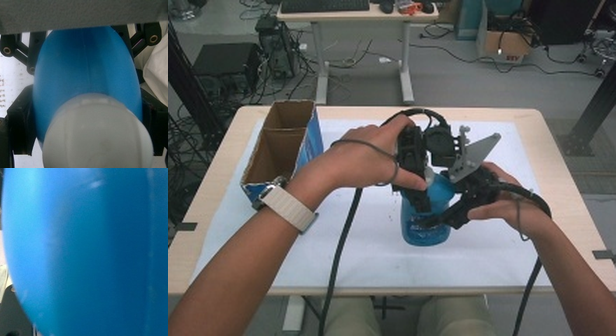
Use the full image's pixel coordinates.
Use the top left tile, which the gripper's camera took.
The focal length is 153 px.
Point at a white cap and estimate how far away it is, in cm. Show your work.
Position in the image: (97, 134)
Endpoints: (47, 130), (145, 130)
Apparent size = 145 - 47 = 98 px
Real size ≈ 3.7 cm
Depth = focal length · real size / apparent size = 153 · 3.7 / 98 = 5.8 cm
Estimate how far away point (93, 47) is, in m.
0.072
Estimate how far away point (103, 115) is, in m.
0.055
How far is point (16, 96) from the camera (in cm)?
32.5
